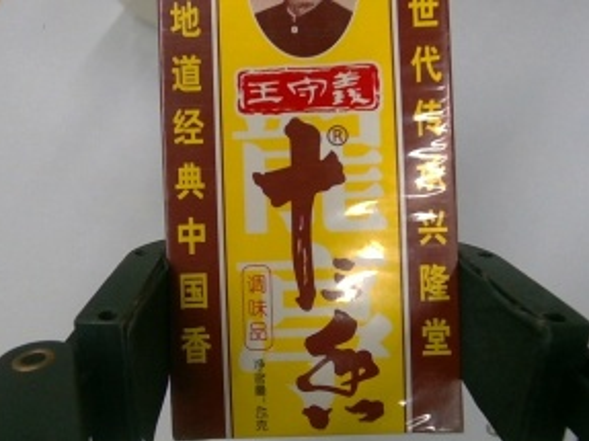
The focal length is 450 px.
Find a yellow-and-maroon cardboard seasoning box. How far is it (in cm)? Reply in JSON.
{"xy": [306, 81], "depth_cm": 8.1}
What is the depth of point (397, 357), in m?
0.080
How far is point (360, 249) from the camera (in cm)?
8.0
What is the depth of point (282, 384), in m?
0.080
